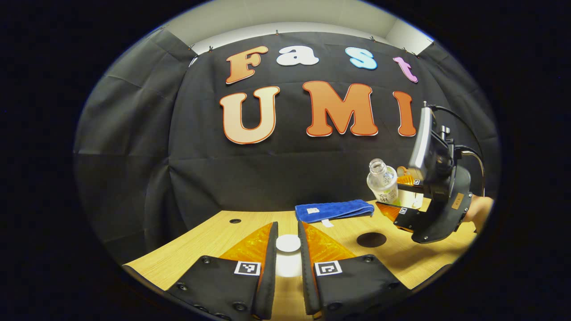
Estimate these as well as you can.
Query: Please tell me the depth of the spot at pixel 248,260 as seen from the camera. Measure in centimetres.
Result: about 7.6 centimetres
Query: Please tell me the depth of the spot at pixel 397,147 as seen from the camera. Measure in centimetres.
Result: about 58.7 centimetres
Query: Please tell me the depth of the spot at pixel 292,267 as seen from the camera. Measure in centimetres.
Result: about 7.6 centimetres
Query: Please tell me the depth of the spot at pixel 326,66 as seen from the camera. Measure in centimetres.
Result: about 59.3 centimetres
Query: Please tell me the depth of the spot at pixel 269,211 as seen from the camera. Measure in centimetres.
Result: about 72.3 centimetres
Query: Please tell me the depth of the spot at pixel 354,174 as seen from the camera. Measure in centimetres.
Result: about 64.3 centimetres
